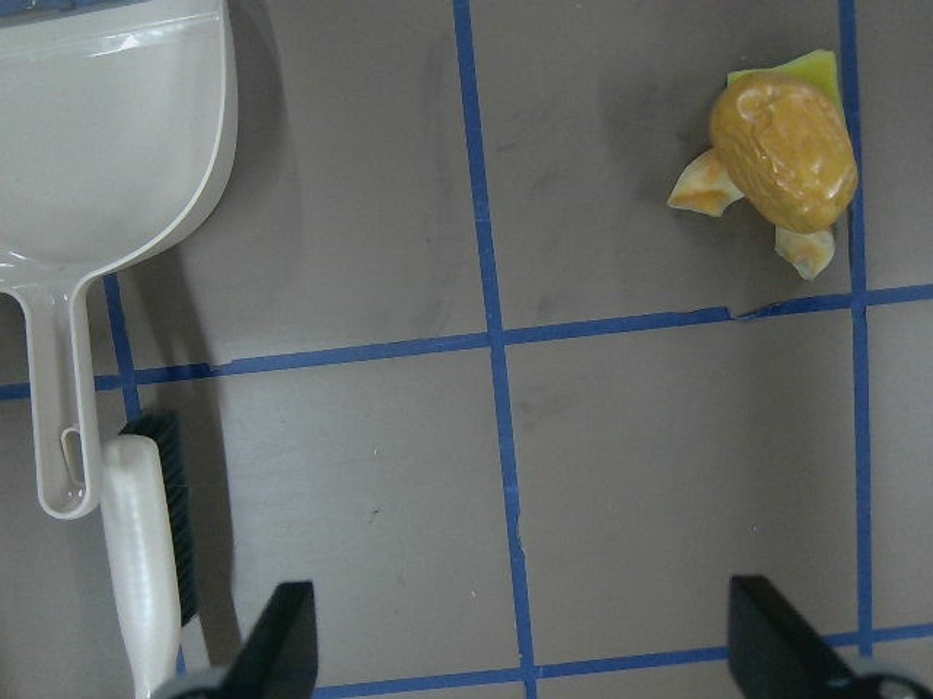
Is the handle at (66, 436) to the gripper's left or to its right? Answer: left
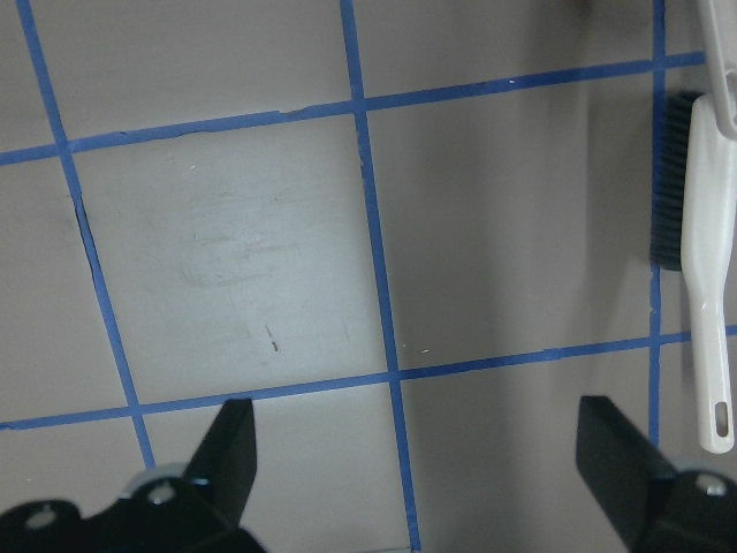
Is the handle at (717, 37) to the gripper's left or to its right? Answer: right
